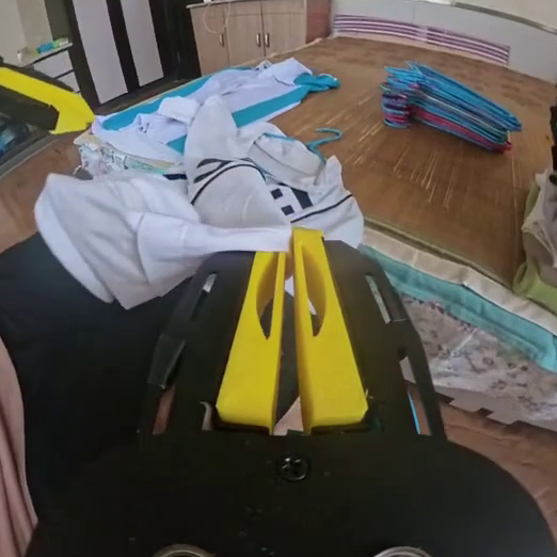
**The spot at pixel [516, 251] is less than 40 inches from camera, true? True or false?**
True

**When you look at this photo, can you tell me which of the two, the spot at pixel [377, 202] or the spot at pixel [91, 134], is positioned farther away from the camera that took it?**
The spot at pixel [91, 134]

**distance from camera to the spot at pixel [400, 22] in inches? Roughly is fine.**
~73 inches

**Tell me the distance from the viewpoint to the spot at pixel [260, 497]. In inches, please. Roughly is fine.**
~2 inches

